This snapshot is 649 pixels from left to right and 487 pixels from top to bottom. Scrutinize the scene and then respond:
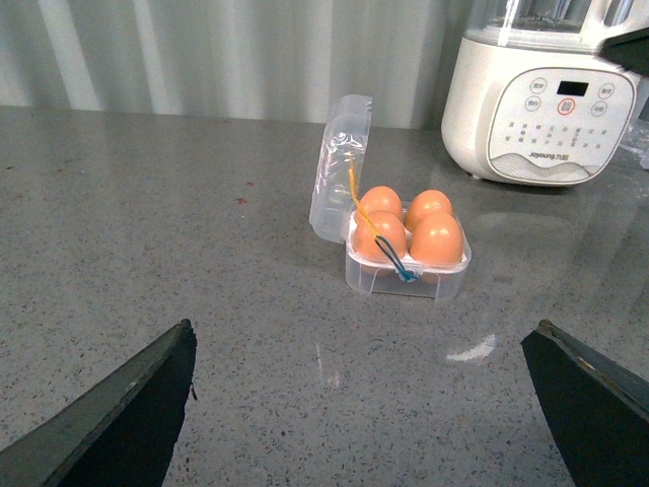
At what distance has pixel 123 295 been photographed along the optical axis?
0.314 metres

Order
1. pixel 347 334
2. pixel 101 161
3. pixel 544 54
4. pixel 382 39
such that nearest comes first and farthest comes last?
pixel 347 334 → pixel 544 54 → pixel 101 161 → pixel 382 39

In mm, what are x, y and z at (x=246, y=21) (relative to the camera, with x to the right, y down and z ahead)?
(-128, -379, 668)

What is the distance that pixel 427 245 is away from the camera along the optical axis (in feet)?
1.024

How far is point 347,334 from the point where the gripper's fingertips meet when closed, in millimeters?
193

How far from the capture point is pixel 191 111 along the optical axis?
0.746 m

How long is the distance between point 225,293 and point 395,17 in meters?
0.572

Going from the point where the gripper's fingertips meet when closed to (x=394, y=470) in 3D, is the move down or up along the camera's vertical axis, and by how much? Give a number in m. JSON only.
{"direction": "down", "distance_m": 0.094}

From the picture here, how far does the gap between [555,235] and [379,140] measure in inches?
13.49

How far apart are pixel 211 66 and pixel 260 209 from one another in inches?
15.74

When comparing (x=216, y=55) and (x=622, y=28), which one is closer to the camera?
(x=622, y=28)

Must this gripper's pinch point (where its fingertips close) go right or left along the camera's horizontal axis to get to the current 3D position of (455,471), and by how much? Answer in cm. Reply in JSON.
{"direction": "right", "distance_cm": 6.0}

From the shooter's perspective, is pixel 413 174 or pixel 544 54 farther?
pixel 413 174

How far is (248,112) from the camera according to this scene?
0.745 m

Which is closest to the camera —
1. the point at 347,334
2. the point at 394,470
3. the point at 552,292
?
the point at 394,470

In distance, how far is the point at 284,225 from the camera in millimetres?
418

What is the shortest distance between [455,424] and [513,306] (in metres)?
0.132

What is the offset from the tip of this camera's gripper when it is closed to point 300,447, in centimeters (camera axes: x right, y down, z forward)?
(-2.1, 8.5, 11.6)

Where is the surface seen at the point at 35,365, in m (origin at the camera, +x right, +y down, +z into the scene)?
(-0.183, 0.074, 0.254)

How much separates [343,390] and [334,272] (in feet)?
0.403

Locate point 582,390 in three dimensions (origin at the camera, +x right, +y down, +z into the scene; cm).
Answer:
(5.3, 2.9, 8.1)

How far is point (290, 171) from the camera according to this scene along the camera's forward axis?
54.3 cm

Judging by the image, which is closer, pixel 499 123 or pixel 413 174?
pixel 499 123

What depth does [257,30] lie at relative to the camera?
67.5cm

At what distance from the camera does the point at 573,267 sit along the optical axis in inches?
14.98

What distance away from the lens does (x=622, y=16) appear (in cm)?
44.8

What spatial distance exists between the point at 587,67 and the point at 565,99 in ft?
0.117
